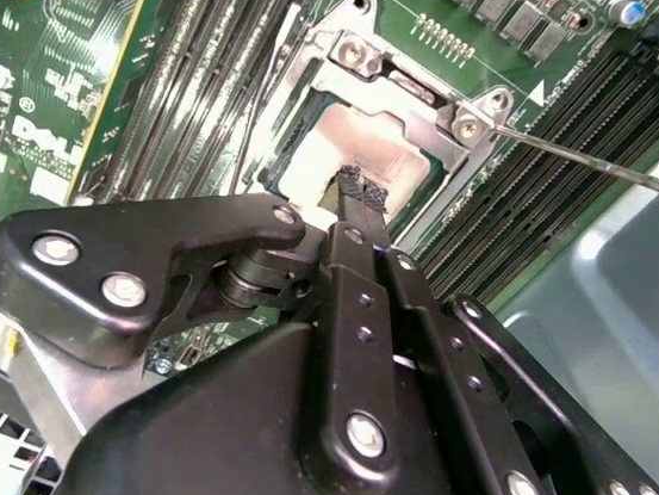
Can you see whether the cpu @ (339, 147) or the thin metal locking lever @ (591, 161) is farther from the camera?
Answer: the cpu
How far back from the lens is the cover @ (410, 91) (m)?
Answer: 0.15 metres
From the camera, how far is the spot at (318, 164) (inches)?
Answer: 6 inches
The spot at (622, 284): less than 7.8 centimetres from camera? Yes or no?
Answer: no
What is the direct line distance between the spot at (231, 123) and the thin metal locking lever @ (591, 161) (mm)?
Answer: 110 millimetres
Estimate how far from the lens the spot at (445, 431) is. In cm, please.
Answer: 8 centimetres
